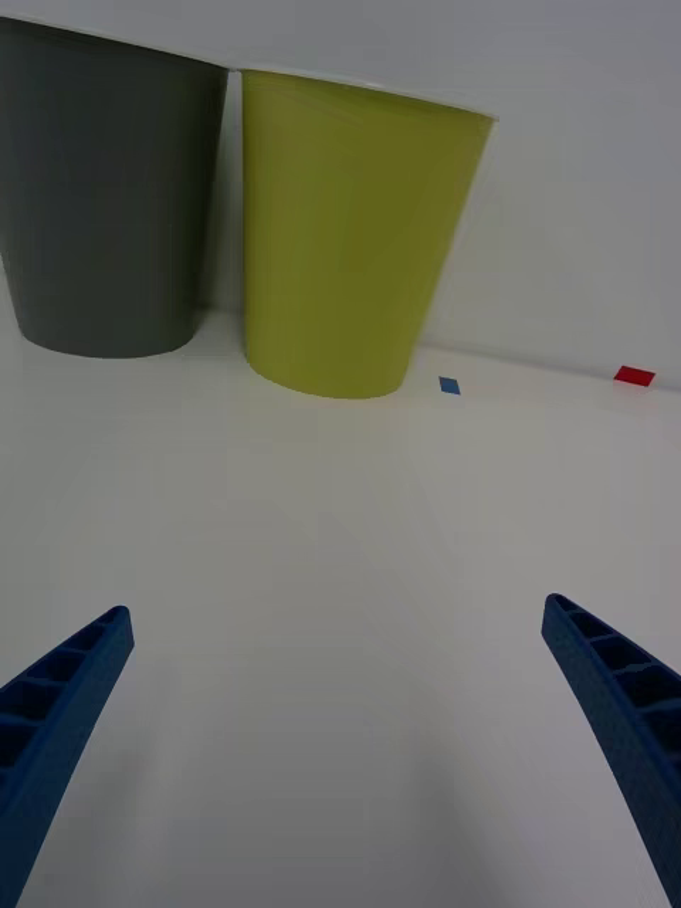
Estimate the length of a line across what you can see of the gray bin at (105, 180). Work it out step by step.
Actual size ≈ 22.9 cm
Opposite edges: (74, 352), (114, 41)
Apparent size = √((114 − 74)² + (352 − 41)²) = 314 px
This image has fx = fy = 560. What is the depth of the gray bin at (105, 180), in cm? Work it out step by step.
Depth = focal length × actual size ÷ apparent size = 560 × 22.9 ÷ 314 = 40.8 cm
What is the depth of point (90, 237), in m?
0.418
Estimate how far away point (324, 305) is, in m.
0.443
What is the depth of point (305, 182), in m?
0.395
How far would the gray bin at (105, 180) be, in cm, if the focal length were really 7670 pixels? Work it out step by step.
Depth = focal length × actual size ÷ apparent size = 7670 × 22.9 ÷ 314 = 559.4 cm
